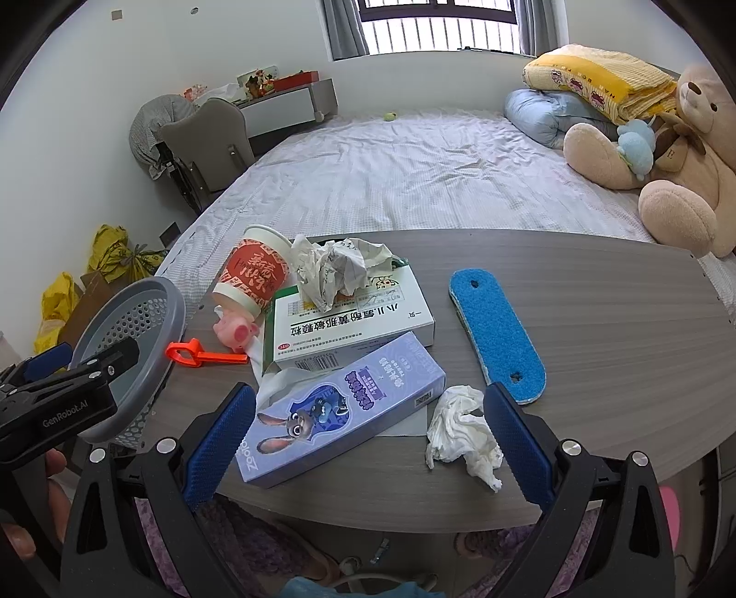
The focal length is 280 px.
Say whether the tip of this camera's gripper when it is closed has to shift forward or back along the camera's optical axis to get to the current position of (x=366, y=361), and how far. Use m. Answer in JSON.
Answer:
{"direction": "forward", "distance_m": 0.061}

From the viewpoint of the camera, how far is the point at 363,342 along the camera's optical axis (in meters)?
0.20

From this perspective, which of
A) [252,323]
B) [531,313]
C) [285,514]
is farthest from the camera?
[252,323]

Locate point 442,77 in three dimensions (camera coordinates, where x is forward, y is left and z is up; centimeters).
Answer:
(115.0, -41.4, 134.7)

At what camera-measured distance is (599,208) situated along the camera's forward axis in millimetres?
494

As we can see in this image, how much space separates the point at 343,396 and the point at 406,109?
5.612 ft

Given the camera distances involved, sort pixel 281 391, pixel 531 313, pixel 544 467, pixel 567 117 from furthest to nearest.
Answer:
pixel 567 117
pixel 531 313
pixel 281 391
pixel 544 467

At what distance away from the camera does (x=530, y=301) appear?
0.24m

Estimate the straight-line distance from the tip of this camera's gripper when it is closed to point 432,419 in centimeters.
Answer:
8.0

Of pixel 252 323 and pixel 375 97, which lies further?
pixel 375 97

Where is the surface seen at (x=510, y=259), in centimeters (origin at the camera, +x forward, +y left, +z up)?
(27.8, -15.4, 5.9)

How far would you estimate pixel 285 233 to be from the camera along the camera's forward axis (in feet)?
1.82

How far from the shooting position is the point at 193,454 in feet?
0.21

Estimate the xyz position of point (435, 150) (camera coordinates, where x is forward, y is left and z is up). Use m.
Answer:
(0.783, -0.213, 0.527)

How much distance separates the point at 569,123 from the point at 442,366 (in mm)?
1129

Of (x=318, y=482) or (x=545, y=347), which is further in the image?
(x=545, y=347)

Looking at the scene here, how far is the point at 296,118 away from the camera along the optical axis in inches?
44.04

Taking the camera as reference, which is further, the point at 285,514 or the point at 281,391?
the point at 281,391

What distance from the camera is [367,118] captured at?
1.22m

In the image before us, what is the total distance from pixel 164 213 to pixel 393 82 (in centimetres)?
156.1

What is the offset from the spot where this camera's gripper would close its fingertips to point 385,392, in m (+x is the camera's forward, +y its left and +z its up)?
(0.045, -0.009, -0.013)

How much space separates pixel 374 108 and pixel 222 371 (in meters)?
1.71

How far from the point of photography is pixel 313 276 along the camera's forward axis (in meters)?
0.21

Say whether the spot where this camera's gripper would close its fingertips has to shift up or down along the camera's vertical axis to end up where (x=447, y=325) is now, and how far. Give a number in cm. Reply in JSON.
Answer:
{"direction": "up", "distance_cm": 2.6}

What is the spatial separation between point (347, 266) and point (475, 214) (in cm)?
41.2

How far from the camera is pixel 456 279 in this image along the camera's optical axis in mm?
261

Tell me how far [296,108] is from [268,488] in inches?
57.78
